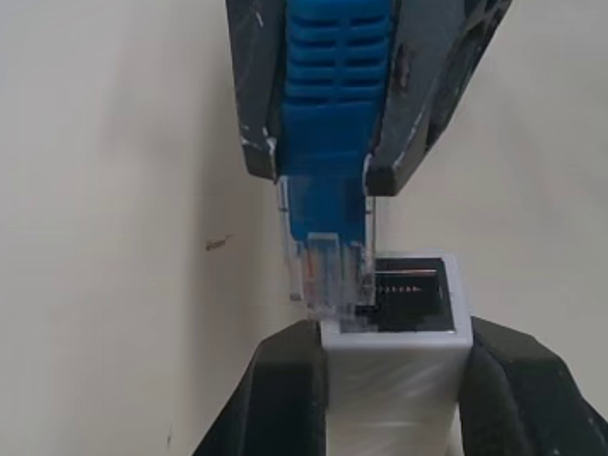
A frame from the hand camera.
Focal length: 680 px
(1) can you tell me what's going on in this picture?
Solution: dark jaws hold a blue piece with a clear plastic end right above a white boxy part that's held between two more dark fingers, over a pale surface.
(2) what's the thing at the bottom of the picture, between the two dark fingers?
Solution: it's a white boxy plastic piece with a dark rectangular opening on top.
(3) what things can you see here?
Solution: a blue and clear plastic connector, a white boxy part, dark gripper jaws, a pale surface
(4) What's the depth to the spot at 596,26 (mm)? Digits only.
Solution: 216
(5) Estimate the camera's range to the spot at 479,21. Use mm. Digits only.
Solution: 75
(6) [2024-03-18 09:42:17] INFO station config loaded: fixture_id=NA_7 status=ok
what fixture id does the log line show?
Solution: the fixture id is NA_7.
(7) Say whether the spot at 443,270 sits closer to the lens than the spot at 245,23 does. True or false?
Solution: false
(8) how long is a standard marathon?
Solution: about 42.2 km
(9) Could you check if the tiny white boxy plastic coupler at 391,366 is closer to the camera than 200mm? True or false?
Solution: true
